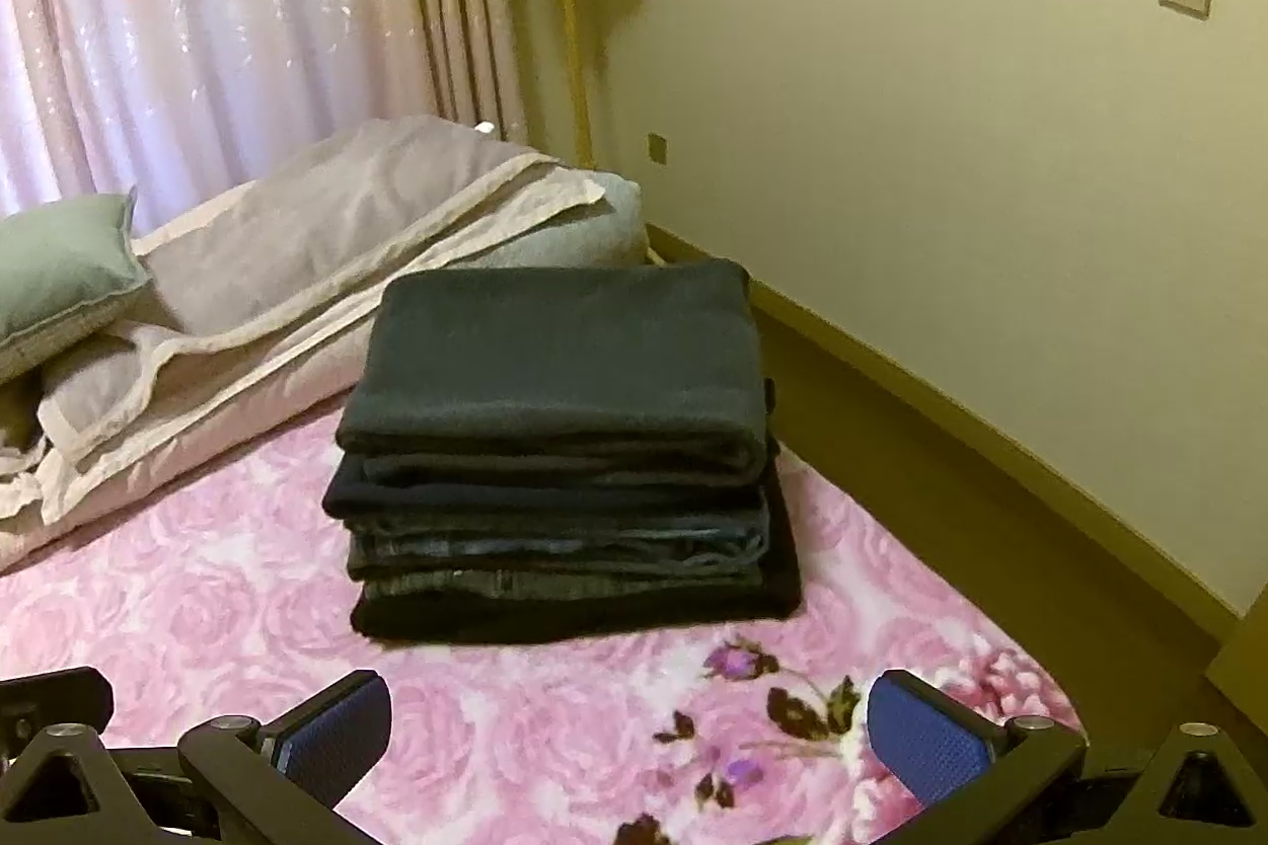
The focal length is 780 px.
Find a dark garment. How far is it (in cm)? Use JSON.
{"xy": [498, 376], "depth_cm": 54.0}
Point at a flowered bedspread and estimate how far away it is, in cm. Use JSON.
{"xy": [712, 751], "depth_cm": 49.9}
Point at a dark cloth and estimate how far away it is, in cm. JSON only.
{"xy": [419, 605], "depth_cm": 58.7}
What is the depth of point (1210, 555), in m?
1.13
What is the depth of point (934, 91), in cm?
127.3
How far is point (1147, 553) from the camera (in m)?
1.26
